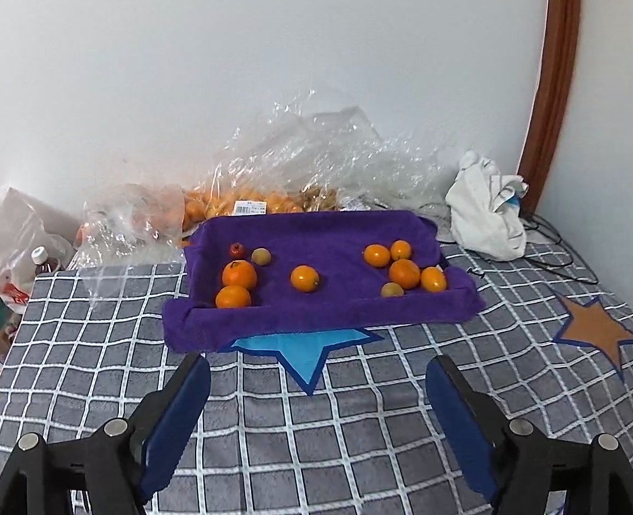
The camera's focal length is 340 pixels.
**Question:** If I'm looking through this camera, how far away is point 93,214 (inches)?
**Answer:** About 17.8 inches.

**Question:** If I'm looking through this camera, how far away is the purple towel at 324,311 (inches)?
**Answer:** About 14.1 inches.

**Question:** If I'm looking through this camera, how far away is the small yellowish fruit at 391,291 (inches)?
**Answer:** About 15.6 inches.

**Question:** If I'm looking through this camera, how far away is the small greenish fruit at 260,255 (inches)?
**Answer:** About 17.9 inches.

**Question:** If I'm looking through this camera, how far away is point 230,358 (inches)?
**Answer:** About 13.1 inches.

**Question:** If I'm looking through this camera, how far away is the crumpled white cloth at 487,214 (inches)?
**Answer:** About 19.0 inches.

